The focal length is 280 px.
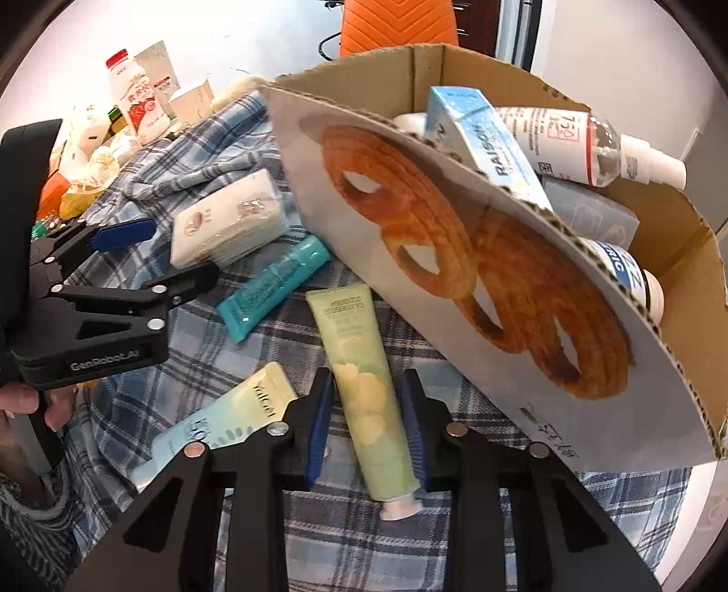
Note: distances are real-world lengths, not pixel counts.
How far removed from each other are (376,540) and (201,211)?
207 mm

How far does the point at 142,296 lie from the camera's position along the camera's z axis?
0.098 m

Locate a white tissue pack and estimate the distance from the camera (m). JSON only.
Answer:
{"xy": [228, 228], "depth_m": 0.142}

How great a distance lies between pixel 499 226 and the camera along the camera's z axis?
0.053 meters

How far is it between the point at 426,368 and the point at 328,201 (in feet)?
0.286

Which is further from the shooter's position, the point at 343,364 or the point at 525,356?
the point at 343,364

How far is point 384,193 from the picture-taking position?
7.9 centimetres

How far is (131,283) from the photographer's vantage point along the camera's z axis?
0.145m

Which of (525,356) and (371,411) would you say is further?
(371,411)

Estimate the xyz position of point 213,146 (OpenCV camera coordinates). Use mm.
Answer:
(-157, -165, 229)

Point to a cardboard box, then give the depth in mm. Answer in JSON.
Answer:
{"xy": [478, 291], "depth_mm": 74}

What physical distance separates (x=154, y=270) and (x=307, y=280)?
0.112 meters

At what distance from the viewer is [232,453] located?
69mm

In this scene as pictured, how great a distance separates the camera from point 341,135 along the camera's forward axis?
73 millimetres

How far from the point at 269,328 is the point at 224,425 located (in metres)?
0.056

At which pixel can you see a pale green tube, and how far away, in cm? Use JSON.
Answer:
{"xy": [359, 377], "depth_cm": 11.5}

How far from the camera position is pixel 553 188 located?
109 mm

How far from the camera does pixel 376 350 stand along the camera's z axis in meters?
0.121

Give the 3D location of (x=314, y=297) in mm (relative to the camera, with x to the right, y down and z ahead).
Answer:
(-24, -3, 138)

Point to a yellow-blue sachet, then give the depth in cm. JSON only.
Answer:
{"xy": [228, 423], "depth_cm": 11.1}

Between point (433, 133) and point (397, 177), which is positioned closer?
point (397, 177)

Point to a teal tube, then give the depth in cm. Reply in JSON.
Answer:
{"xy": [273, 286], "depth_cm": 14.1}
